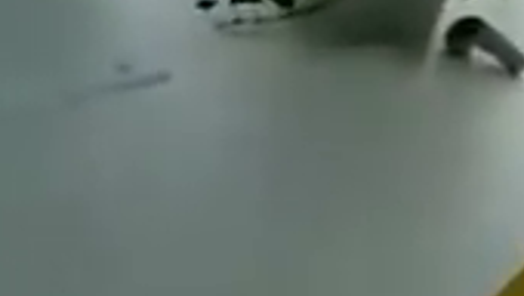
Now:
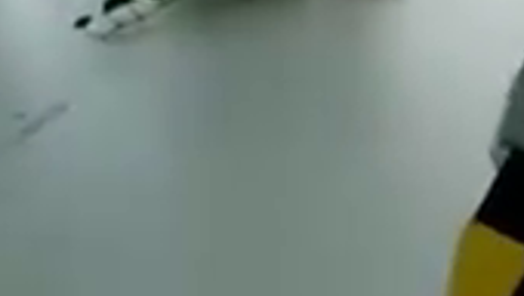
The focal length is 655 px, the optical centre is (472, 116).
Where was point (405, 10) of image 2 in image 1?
[512, 103]
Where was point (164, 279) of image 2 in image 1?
[217, 277]
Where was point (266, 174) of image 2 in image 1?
[344, 213]
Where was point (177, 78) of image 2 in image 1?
[280, 90]
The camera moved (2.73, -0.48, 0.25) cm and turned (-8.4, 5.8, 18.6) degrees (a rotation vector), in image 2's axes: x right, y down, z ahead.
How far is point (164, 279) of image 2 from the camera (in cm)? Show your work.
Same point in image 1: (217, 277)
Lens distortion: too large to triangulate
Estimated depth: about 34.2 cm
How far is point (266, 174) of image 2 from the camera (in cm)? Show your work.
Same point in image 1: (344, 213)
Lens distortion: too large to triangulate
Estimated depth: about 44.8 cm
